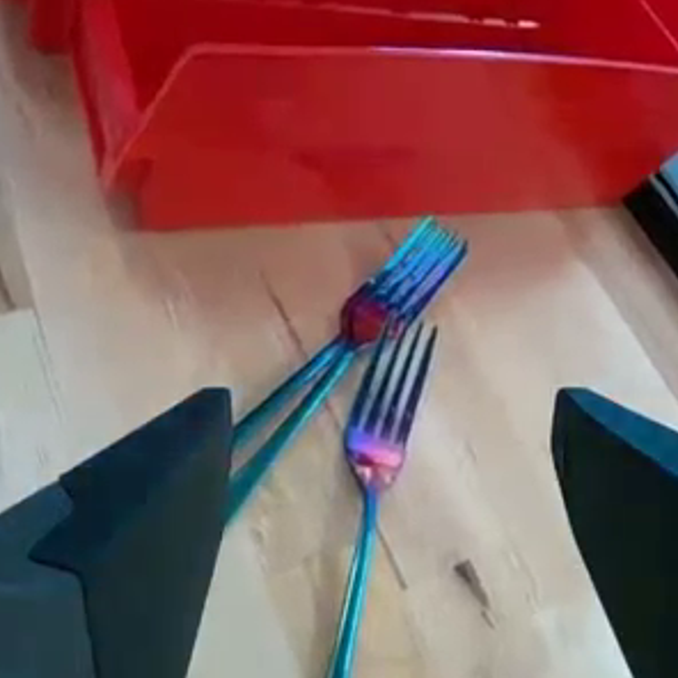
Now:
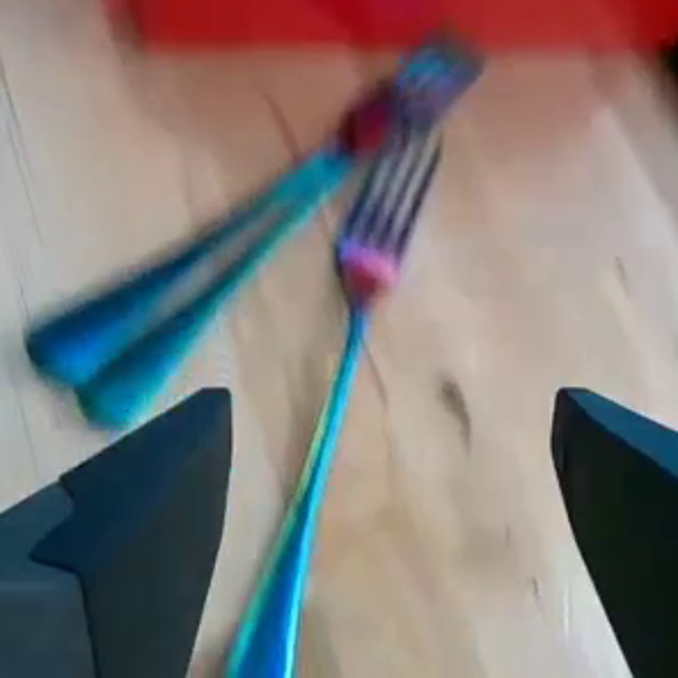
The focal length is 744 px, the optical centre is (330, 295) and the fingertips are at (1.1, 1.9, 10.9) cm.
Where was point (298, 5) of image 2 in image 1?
[286, 190]
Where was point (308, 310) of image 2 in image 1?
[322, 503]
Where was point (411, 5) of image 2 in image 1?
[388, 181]
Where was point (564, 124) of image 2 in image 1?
[543, 280]
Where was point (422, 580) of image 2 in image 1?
out of view
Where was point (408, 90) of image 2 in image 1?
[399, 275]
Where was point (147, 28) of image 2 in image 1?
[146, 218]
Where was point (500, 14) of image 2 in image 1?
[472, 183]
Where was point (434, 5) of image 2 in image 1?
[410, 180]
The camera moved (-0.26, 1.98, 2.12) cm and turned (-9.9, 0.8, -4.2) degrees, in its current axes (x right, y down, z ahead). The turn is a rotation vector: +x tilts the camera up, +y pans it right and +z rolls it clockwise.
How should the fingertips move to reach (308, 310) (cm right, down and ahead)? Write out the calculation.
Same point in image 1: (322, 503)
Lens distortion: small
Without the rotation = (322, 503) rotated by (9.9, -0.8, 4.2) degrees = (302, 368)
Parallax in y = 368 - 310 = 58 px
Pixels from centre = 368 - 295 = 73 px
Depth = (focal length · move down - pixels from centre · move ahead) / parallax = (744 · 1.98 - 73 · 2.12) / 58 = (1473.12 - 154.76) / 58 = 1318.36 / 58 = 22.7 cm
Right of the camera = (x - centre x) · depth / focal length = (308 - 330) · 22.7 / 744 = -0.7 cm
Down from the camera = (y - centre y) · depth / focal length = (310 - 295) · 22.7 / 744 = 0.5 cm
From the fingertips = (right, down, depth) - fingertips = (-0.7, 0.5, 22.7) - (1.1, 1.9, 10.9) = (-1.8, -1.4, 11.8) cm
Between the fingers? no
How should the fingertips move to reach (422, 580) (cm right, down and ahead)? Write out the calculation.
Same point in image 1: out of view, so can't triangulate
Depth by eye ≈ 21.8 cm
Right of the camera = (x - centre x) · depth / focal length = (422 - 330) · 21.8 / 744 = 2.7 cm
Down from the camera = (y - centre y) · depth / focal length = (580 - 295) · 21.8 / 744 = 8.4 cm
From the fingertips = (right, down, depth) - fingertips = (2.7, 8.4, 21.8) - (1.1, 1.9, 10.9) = (1.6, 6.5, 10.9) cm
Between the fingers? no
